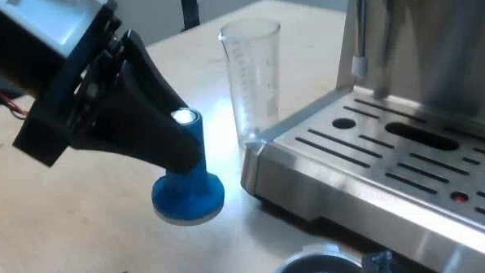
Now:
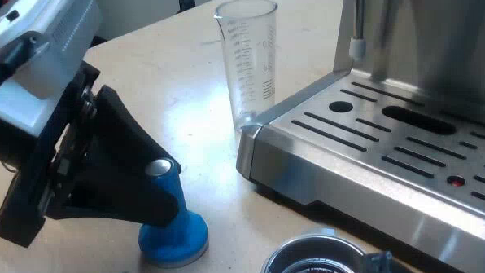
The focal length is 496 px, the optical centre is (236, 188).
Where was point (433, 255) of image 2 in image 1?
[437, 270]
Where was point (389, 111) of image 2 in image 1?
[392, 127]
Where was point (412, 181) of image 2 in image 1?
[416, 197]
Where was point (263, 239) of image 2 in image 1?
[268, 255]
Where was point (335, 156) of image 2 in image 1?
[339, 172]
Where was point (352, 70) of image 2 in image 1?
[355, 87]
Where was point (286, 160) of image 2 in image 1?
[290, 177]
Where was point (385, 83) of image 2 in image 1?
[387, 100]
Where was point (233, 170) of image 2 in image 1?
[238, 186]
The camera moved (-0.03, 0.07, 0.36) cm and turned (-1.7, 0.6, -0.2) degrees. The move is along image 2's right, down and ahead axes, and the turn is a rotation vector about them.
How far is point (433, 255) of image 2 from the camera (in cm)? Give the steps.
Same point in image 1: (437, 270)
Lens distortion: small
With the camera's turn undone = (437, 270) rotated by (1.7, -0.6, 0.2) degrees = (430, 255)
Parallax in x = 430 - 433 = -3 px, too small to triangulate
Estimated depth: about 30.2 cm
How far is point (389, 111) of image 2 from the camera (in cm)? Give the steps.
Same point in image 1: (392, 127)
Lens distortion: small
With the camera's turn undone = (392, 127) rotated by (1.7, -0.6, 0.2) degrees = (387, 113)
Parallax in x = 387 - 389 = -2 px, too small to triangulate
Estimated depth: about 38.7 cm
